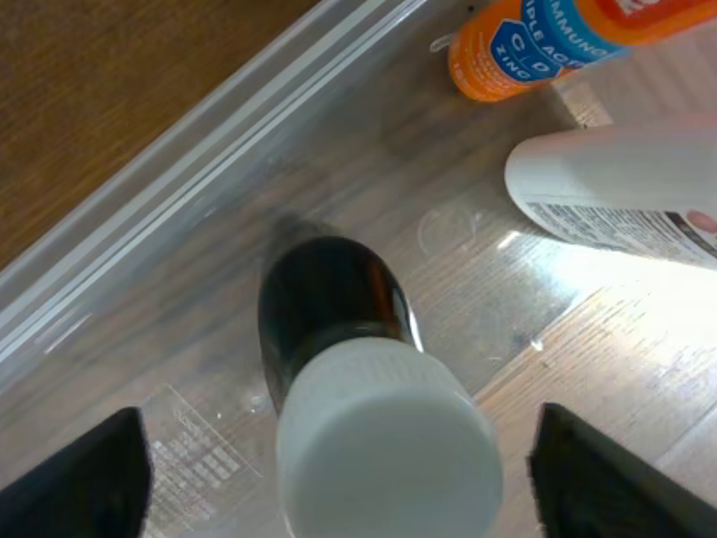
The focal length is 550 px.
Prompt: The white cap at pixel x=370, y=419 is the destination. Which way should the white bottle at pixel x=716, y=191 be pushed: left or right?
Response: left

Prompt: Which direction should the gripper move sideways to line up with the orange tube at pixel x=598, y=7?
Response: right

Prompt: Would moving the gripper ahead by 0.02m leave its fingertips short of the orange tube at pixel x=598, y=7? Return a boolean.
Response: true

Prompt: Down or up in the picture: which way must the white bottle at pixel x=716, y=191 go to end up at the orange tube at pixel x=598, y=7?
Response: up

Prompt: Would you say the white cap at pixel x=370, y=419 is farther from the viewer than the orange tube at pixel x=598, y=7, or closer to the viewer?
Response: closer

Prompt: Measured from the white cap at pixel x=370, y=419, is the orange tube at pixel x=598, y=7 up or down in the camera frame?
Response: up

